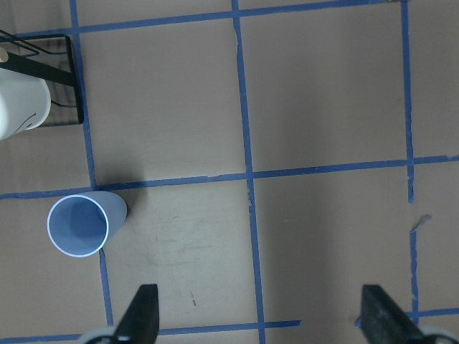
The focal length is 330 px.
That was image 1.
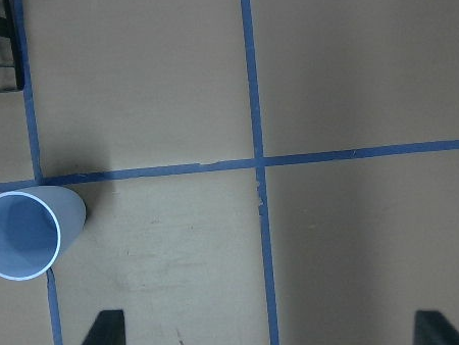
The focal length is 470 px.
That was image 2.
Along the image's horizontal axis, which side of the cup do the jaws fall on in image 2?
right

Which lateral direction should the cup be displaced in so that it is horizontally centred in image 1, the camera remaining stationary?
right

